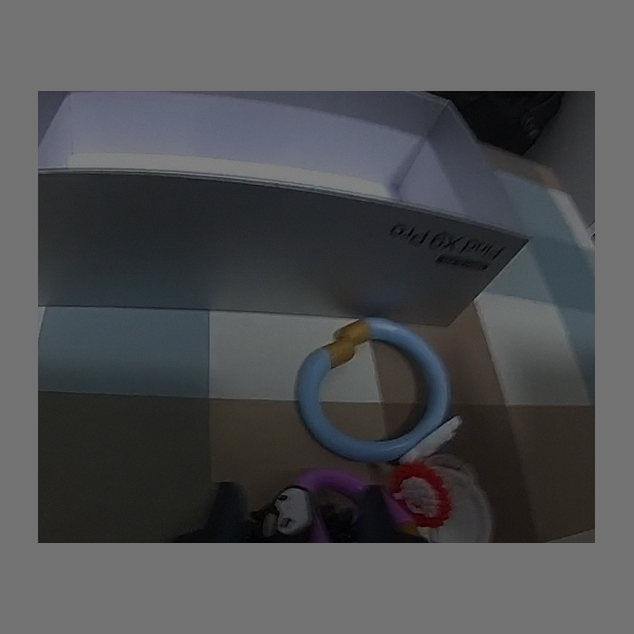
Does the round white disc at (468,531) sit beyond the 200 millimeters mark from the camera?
nope
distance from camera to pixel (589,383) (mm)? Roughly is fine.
212
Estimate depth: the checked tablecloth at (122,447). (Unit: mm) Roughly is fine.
127
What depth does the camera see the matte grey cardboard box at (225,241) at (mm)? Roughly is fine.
136
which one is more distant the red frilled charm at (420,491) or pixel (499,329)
pixel (499,329)
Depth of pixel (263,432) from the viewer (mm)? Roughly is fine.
145
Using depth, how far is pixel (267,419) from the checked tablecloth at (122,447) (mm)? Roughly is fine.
49
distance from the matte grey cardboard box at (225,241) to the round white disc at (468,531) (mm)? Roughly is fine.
129
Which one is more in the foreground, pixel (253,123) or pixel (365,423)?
pixel (365,423)
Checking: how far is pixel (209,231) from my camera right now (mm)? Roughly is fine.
132
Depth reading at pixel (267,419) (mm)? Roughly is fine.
148
